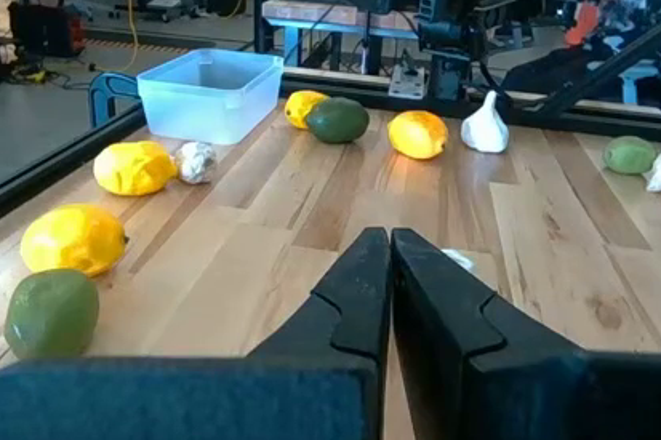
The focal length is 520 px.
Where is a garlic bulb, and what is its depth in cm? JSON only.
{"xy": [482, 130], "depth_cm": 61.9}
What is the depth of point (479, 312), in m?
0.068
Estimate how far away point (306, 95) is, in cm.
64.2
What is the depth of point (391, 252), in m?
0.093
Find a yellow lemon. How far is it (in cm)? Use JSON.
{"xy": [74, 239], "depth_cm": 33.4}
